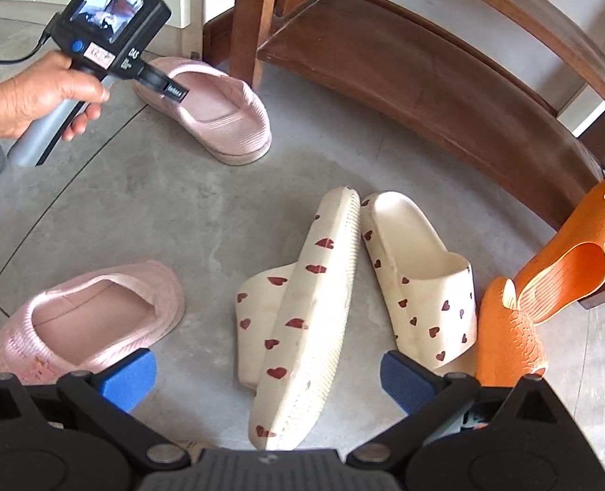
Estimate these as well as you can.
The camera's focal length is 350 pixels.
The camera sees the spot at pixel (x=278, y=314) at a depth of 262 millimeters.
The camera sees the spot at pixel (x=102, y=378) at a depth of 78 millimeters.
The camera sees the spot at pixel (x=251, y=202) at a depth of 395 millimeters.
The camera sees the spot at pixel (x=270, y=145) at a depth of 435 millimeters.
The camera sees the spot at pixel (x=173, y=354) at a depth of 307 millimeters.
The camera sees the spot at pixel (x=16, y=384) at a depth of 57 millimeters.
